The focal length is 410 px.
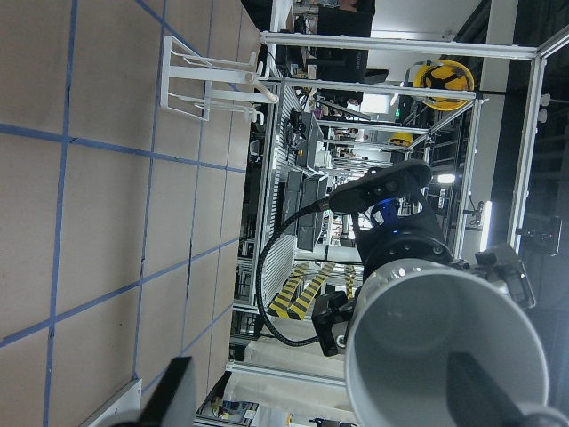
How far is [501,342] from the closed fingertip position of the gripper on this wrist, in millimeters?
100

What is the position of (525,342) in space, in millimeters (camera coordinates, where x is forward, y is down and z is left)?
(183, 57, -106)

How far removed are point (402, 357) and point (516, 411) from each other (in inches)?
5.67

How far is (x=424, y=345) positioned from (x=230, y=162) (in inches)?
42.13

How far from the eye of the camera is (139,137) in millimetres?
708

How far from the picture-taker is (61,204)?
53.7 centimetres

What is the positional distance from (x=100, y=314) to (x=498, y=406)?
25.93 inches

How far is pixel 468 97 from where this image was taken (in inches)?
74.87

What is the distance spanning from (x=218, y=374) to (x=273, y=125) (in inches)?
44.20

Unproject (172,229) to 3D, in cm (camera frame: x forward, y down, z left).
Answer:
(89.4, 3.2, 24.9)

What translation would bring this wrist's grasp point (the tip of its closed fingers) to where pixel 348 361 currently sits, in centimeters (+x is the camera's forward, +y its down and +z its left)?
(3.4, 1.1, -1.6)

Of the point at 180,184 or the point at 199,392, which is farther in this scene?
the point at 199,392

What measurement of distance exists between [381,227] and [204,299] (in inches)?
36.55

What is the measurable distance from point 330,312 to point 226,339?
1.259 meters

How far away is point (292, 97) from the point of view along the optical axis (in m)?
2.217

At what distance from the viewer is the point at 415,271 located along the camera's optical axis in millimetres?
203

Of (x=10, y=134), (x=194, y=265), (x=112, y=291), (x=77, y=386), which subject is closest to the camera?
(x=10, y=134)

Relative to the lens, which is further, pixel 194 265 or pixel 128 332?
pixel 194 265

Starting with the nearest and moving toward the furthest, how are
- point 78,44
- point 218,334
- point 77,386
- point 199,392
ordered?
point 78,44, point 77,386, point 199,392, point 218,334

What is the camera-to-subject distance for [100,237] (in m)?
0.629

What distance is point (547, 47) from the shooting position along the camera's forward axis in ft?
3.951

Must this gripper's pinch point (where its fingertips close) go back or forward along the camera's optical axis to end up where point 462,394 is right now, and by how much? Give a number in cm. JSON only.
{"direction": "back", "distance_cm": 2.8}

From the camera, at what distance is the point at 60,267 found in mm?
549

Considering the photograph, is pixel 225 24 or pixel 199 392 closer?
pixel 225 24

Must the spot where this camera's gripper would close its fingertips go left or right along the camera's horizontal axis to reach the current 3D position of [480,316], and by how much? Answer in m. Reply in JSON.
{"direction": "right", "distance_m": 0.089}

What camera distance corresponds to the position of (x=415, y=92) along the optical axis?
1.870 meters

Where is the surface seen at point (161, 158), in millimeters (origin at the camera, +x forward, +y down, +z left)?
(802, -110, 244)
